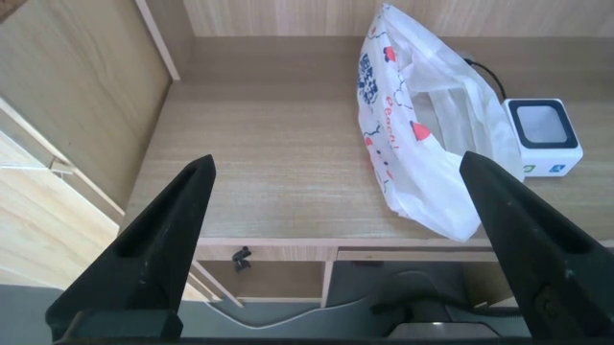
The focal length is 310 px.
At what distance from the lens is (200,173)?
113 millimetres

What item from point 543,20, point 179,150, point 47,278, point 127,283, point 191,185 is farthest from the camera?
point 47,278

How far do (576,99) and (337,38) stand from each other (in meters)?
0.47

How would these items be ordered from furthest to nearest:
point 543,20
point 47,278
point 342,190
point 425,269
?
1. point 425,269
2. point 47,278
3. point 543,20
4. point 342,190

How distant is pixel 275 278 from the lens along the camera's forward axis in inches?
38.34

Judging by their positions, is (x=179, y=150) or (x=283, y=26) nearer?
(x=179, y=150)

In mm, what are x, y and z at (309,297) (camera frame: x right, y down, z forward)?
(18, 350, 948)

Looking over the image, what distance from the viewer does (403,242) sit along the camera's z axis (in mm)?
437

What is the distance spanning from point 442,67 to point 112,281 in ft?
1.90

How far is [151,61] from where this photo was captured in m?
0.55

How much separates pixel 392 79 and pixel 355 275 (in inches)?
31.96

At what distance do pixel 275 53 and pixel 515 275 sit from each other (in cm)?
64.0

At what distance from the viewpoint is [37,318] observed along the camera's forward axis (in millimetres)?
1094

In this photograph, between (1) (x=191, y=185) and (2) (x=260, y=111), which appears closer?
(1) (x=191, y=185)

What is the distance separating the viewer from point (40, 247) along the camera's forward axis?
64.5cm

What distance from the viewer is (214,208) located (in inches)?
18.19

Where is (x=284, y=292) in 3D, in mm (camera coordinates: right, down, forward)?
(-55, 337, 953)

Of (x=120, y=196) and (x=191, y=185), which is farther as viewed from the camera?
(x=120, y=196)

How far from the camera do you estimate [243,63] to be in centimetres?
63.6

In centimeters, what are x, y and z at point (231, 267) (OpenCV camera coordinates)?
(-19.6, 24.5, 88.5)

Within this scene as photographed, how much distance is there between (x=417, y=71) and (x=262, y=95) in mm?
277

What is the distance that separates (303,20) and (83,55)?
1.327 feet

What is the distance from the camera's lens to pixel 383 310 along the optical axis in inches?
40.38
